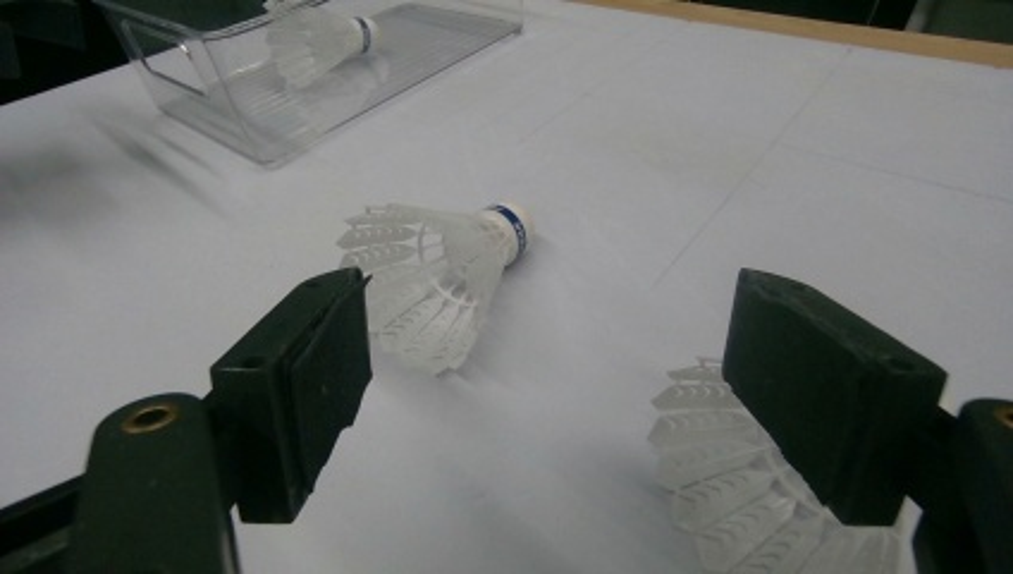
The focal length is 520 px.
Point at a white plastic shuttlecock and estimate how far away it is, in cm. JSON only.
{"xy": [479, 240], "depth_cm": 18.9}
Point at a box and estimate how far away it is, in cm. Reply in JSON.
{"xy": [201, 44], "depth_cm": 25.6}
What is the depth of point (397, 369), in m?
0.20
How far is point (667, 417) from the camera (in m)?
0.15
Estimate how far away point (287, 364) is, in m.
0.07
